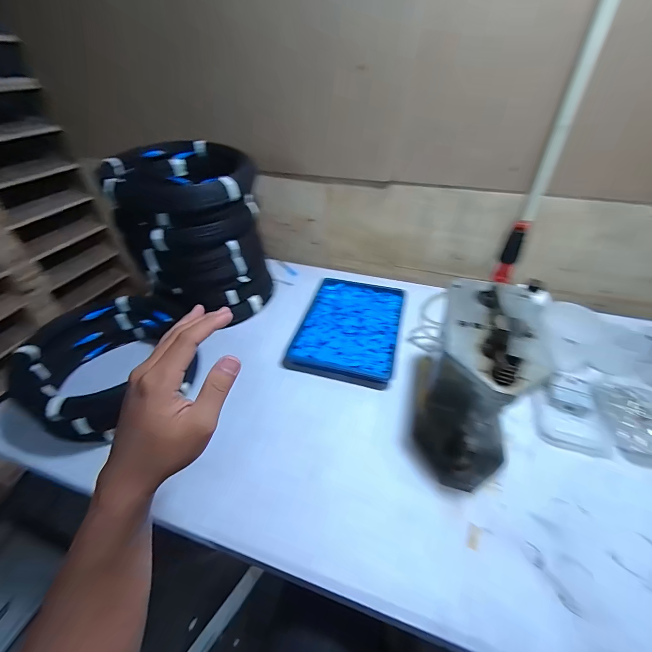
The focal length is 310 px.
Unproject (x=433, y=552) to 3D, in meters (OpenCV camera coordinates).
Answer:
(0.154, 0.325, 0.443)

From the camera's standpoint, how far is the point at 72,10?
104.3 centimetres

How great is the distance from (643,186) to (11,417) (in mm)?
1496

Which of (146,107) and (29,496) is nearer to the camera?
(146,107)

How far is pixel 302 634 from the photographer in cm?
46.5

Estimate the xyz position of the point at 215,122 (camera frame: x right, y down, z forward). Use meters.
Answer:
(-0.420, -0.775, 1.178)

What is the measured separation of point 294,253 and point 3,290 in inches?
39.55

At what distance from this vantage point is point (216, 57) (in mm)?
1086

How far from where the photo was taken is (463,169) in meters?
0.721

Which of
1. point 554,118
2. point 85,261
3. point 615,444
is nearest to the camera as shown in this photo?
point 615,444

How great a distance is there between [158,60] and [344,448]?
1206 millimetres

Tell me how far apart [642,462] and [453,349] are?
1.372 feet

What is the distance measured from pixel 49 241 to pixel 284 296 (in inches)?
39.50

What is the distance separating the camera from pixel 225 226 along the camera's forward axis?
2.179ft

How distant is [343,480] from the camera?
0.520 m

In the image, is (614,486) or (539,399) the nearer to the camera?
(614,486)

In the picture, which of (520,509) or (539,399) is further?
(539,399)

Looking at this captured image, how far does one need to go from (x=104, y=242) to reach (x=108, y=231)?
0.176 feet

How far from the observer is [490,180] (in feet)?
2.388

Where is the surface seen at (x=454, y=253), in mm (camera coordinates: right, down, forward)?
(402, -228, 970)

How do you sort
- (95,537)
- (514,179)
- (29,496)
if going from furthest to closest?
(29,496)
(514,179)
(95,537)

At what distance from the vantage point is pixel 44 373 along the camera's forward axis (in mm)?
581

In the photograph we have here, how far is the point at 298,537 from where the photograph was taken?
0.471m
